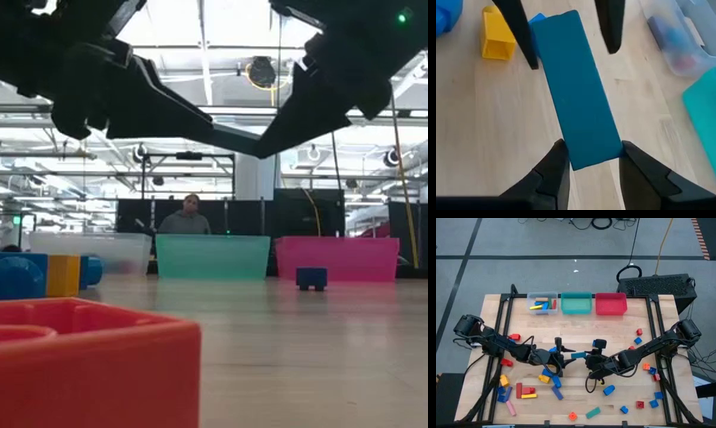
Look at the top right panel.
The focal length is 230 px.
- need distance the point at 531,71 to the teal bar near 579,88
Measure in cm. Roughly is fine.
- Roughly 18 cm.
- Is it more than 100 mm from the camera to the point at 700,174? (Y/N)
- Y
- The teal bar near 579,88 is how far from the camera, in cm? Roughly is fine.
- It's about 10 cm away.
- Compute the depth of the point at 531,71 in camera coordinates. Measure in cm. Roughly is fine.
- Estimated at 27 cm.
